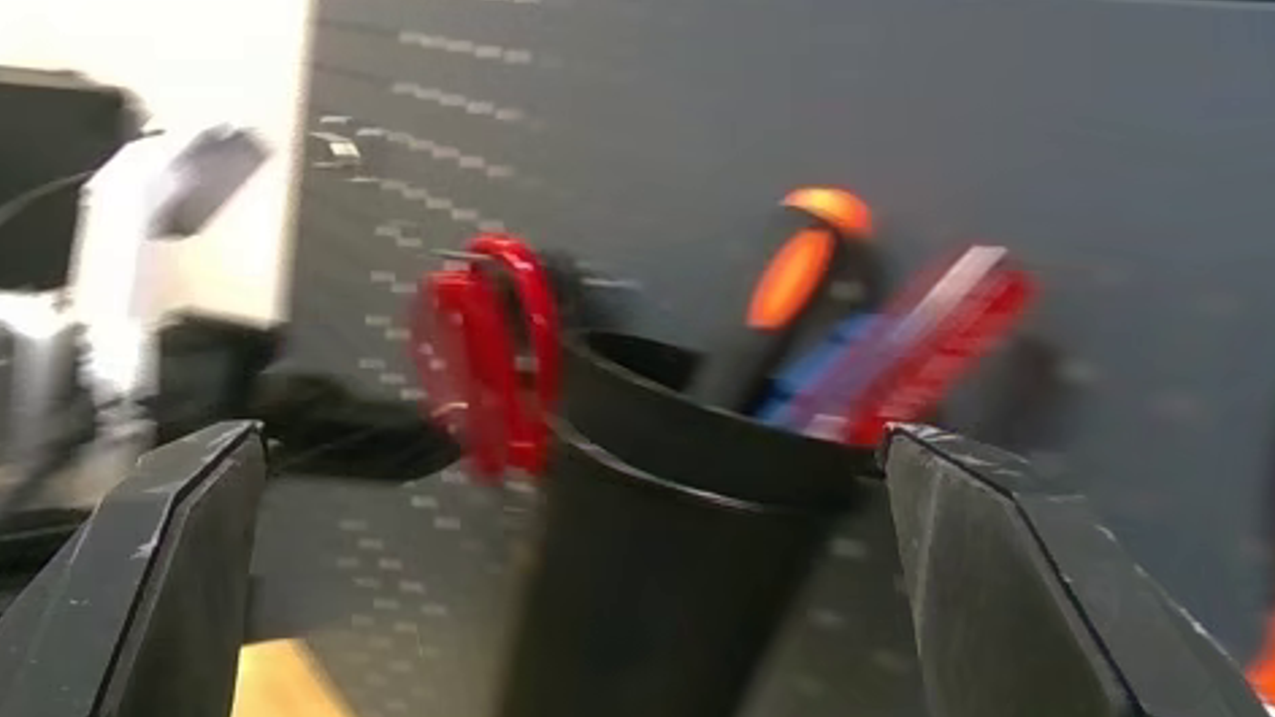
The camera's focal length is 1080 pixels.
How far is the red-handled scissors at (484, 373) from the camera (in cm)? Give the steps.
Physical span ≈ 9.0 cm
Endpoints: (484, 236), (484, 474)
Span in the image = 474 - 236 = 238 px
Depth = focal length · physical span / span in the image = 1080 · 9.0 / 238 = 40.8 cm
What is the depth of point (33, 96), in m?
1.336
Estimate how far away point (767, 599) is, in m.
0.254
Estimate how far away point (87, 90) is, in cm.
135.7
